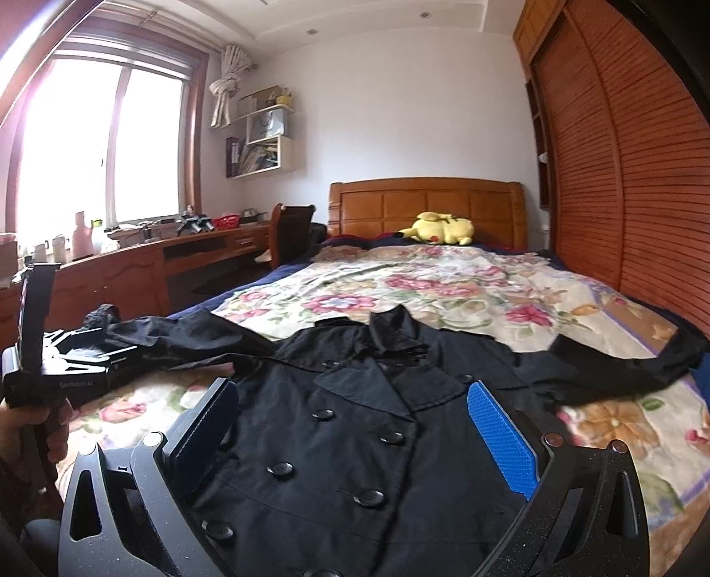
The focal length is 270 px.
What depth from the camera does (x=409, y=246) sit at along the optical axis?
1630 mm

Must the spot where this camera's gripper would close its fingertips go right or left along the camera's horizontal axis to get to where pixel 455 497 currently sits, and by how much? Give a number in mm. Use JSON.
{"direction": "right", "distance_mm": 73}

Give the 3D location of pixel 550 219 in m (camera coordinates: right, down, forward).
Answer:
(1.213, -0.513, 1.327)

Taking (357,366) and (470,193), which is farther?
(470,193)

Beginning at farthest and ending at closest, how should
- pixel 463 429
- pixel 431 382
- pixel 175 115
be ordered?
1. pixel 175 115
2. pixel 431 382
3. pixel 463 429

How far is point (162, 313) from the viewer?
1.097 meters

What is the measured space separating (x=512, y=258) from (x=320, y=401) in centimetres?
142.4

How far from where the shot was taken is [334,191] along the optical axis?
2022mm

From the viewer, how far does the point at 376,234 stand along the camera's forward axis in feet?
6.441

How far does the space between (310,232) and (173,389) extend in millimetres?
1492

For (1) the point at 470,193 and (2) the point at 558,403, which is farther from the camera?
(1) the point at 470,193

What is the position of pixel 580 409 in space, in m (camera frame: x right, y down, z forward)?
(0.251, 0.116, 0.211)

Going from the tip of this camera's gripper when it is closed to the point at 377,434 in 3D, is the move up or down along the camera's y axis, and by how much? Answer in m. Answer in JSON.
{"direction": "down", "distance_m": 0.078}

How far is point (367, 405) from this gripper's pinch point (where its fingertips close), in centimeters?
15.2

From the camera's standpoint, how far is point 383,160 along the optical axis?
1.880m

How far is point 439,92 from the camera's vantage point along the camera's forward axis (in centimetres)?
156.8

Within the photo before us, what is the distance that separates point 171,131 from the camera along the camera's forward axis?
54.17 inches

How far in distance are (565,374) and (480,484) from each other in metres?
0.173

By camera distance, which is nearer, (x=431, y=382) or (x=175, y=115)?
(x=431, y=382)

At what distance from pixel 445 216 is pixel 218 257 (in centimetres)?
145.0

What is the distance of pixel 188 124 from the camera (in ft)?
4.827

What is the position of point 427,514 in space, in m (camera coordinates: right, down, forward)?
(0.050, 0.140, 0.142)

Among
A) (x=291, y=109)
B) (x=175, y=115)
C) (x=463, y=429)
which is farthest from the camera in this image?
(x=291, y=109)

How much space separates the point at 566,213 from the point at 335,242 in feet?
4.764

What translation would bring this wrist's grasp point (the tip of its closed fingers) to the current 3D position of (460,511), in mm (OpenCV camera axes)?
(73, 104, 10)

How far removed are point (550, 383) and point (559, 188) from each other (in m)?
1.549

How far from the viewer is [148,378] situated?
0.906 feet
